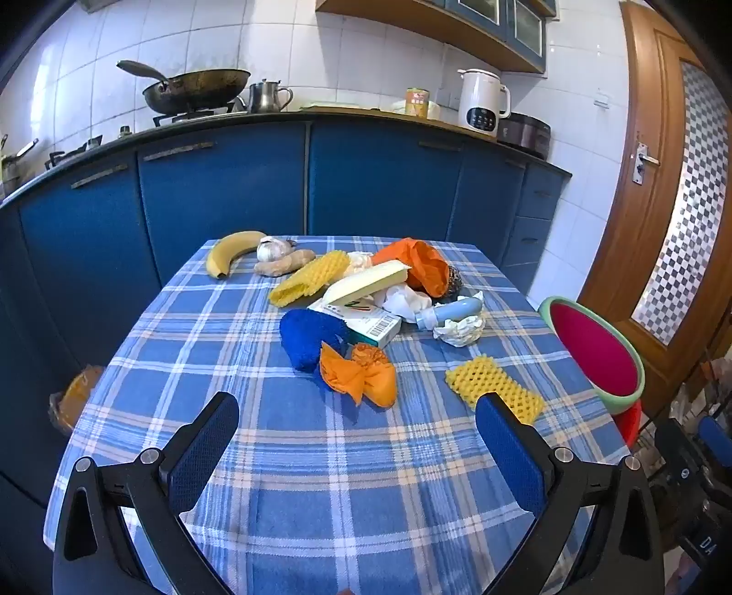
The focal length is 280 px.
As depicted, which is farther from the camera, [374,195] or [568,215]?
[568,215]

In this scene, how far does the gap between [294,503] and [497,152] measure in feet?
3.379

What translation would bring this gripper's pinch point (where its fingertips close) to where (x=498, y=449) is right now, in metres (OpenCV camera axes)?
(0.048, 0.012, -0.050)

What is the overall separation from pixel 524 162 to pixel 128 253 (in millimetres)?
1287

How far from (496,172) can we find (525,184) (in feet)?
0.716

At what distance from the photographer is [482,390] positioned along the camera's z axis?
22.4 cm

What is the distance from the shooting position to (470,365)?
245 millimetres

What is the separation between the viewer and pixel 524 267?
122.8 cm

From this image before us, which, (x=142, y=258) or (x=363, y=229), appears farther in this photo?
(x=363, y=229)

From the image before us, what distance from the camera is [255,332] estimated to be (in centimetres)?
28.9

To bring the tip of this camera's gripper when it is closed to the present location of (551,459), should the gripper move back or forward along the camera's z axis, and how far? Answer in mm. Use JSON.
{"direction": "back", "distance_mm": 72}

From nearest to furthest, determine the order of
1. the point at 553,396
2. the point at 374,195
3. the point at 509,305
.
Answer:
the point at 553,396
the point at 509,305
the point at 374,195

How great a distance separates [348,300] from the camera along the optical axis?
0.925 feet

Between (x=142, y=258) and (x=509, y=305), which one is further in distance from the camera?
(x=142, y=258)

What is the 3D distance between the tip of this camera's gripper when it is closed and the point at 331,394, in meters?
0.110

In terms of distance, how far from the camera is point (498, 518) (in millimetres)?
143

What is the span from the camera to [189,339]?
0.878 ft

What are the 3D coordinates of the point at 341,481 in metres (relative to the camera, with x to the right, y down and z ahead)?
(-0.012, 0.116, 0.169)

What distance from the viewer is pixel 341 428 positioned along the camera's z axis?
0.678 feet

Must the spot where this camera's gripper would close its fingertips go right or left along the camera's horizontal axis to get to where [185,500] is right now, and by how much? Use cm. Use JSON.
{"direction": "left", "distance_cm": 5.1}

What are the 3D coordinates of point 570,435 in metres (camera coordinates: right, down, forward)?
(0.202, 0.117, 0.196)

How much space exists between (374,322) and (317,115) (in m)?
0.501

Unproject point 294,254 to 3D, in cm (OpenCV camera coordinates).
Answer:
(-9.5, -8.5, 39.5)

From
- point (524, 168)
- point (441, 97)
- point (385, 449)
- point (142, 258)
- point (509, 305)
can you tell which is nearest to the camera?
point (385, 449)

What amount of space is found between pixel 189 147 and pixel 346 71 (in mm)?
814

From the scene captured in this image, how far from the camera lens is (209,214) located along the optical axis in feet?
1.738

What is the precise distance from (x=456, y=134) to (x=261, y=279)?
0.688 metres
